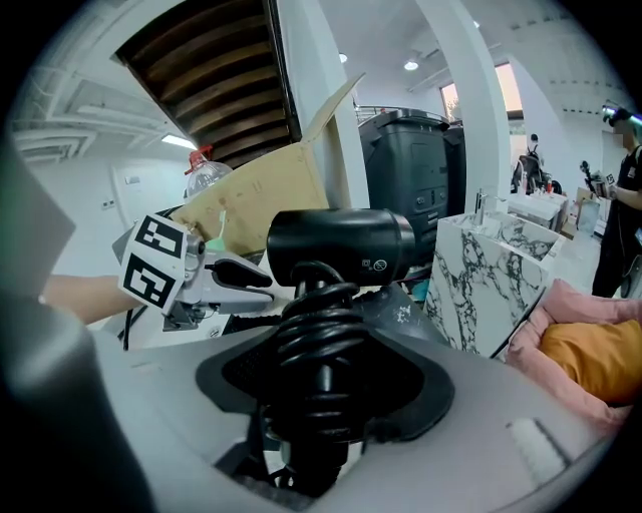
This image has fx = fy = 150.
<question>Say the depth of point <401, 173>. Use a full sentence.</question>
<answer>Point <401, 173> appears at a camera distance of 69.1 cm.</answer>
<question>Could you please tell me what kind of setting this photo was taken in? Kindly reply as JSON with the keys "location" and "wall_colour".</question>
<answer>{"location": "indoors", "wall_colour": "white"}</answer>
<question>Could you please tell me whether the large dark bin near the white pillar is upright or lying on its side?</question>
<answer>The large dark bin is standing upright.</answer>
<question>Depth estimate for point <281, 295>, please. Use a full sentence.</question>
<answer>Point <281, 295> has a depth from the camera of 24.0 cm.</answer>
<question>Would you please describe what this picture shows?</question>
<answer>A fisheye view from a gripper shows a black cylindrical device with a coiled cable in front, an arm beside another device bearing black-and-white square markers, and, behind them, a cardboard box, a large dark bin, a marble-patterned box and a pink seat with an orange cushion.</answer>
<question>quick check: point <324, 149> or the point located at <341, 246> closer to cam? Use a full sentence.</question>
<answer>From the camera's viewpoint, the closer of point <324, 149> and the point located at <341, 246> is the point located at <341, 246>.</answer>
